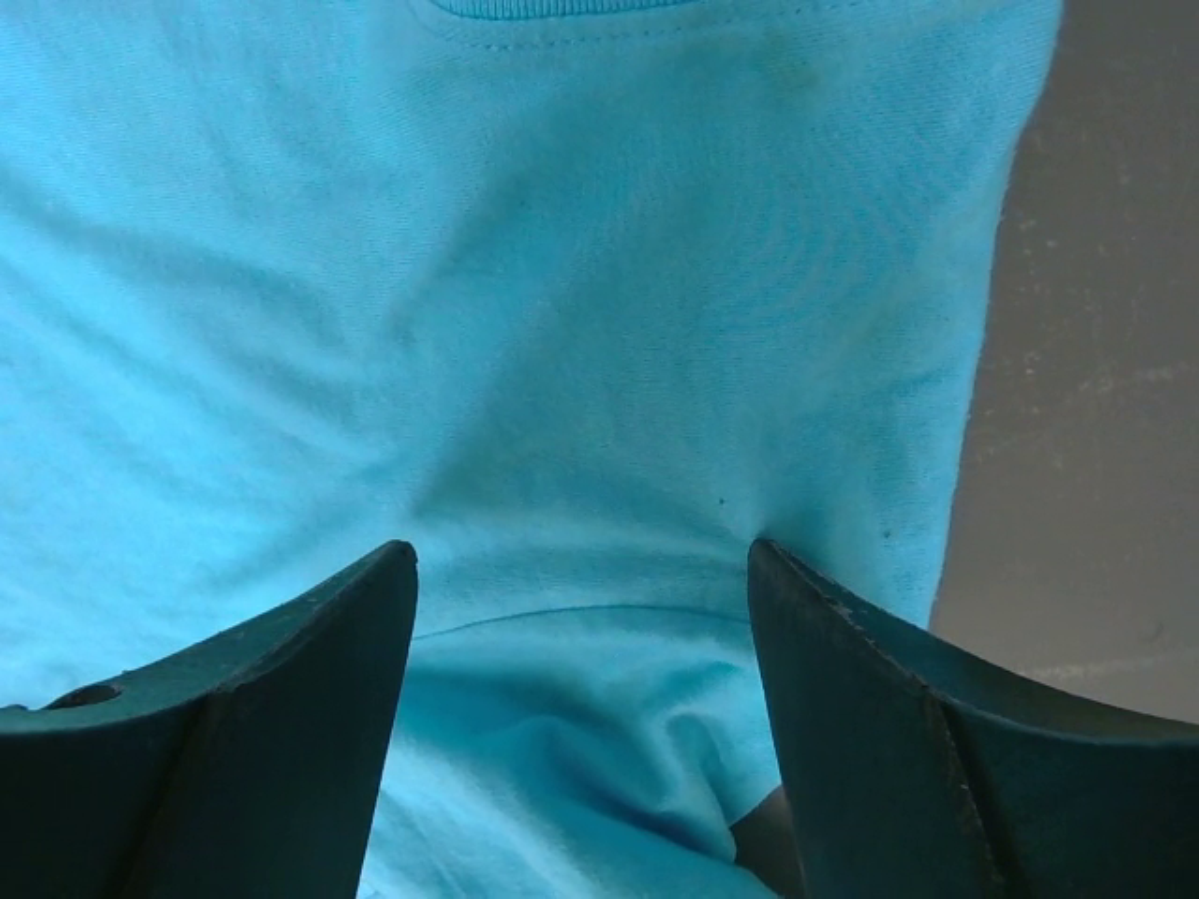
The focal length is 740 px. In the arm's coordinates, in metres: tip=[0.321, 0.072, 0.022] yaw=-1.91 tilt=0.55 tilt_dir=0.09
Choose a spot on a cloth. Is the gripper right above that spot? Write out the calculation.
Cloth: pixel (576, 298)
Going straight down, the gripper lands at: (591, 536)
Error right in the picture ≈ -0.003 m
Error up in the picture ≈ 0.050 m
Picture right, in the arm's axes = (cos(yaw), sin(yaw)) = (cos(-1.91), sin(-1.91)) = (-0.333, -0.943)
Picture up, in the arm's axes = (-sin(yaw), cos(yaw)) = (0.943, -0.333)
Move = error right · picture right + error up · picture up = -0.003 · (-0.333, -0.943) + 0.050 · (0.943, -0.333) = (0.048, -0.014) m
New position = tip + move = (0.321, 0.072) + (0.048, -0.014) = (0.369, 0.058) m
Distance to move = √(0.048² + (-0.014)²) = 0.050 m
Lined up (within 0.02 m)? 0.050 ≥ 0.02, so no
